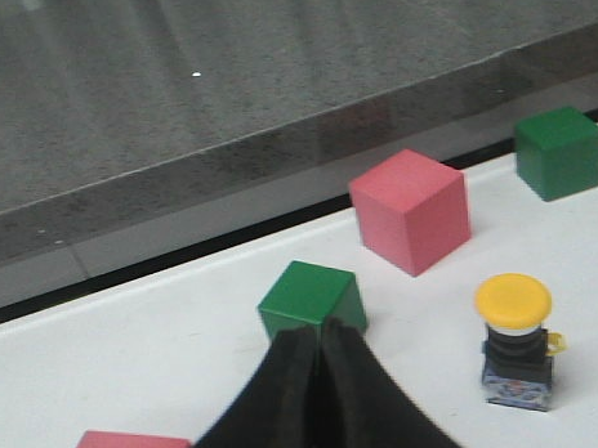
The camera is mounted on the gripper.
**The surface at (x=106, y=350) or the surface at (x=431, y=37): which one is nearer the camera?**
the surface at (x=106, y=350)

**What's the camera's distance to the surface at (x=392, y=346)?**
approximately 41.9 centimetres

**Distance of the surface at (x=396, y=269) from camera < 20 centimetres?**
no

**What is the depth value of the surface at (x=427, y=259)?**
approximately 46.4 centimetres

**How far are the surface at (x=468, y=390) and the surface at (x=436, y=193) from each other?**
approximately 13.6 centimetres

**whats closer to the camera the surface at (x=468, y=390) or the surface at (x=436, y=193)**
the surface at (x=468, y=390)

**how far away is the surface at (x=427, y=259) from the surface at (x=431, y=37)**
approximately 21.4 centimetres

